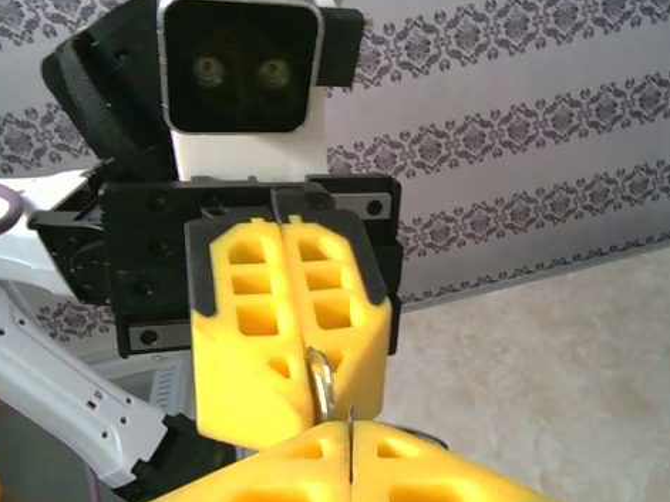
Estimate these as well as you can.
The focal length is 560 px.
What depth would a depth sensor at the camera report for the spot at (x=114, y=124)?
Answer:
The depth is 23 cm.
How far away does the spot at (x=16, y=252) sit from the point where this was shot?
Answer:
That's 31 cm.
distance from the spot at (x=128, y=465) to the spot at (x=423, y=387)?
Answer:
I'd say 34 cm.
